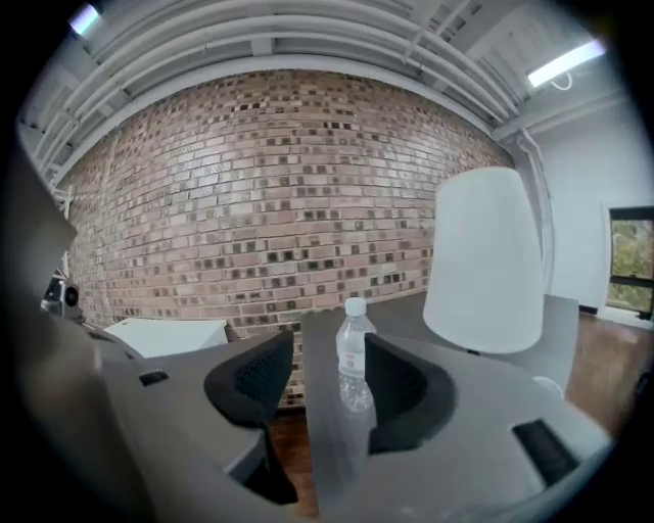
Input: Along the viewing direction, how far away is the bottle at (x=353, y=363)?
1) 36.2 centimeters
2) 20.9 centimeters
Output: 2
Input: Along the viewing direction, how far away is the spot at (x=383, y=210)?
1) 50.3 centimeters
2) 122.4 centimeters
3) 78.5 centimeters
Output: 3
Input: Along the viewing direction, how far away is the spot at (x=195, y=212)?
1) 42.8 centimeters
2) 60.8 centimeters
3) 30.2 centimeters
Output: 2
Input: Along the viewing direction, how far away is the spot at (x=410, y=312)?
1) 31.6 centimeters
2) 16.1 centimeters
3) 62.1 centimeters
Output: 3
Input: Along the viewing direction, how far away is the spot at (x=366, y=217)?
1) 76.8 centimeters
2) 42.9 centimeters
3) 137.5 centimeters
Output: 1
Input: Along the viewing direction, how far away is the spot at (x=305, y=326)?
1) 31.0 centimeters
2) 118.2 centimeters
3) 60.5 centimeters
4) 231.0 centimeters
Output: 3
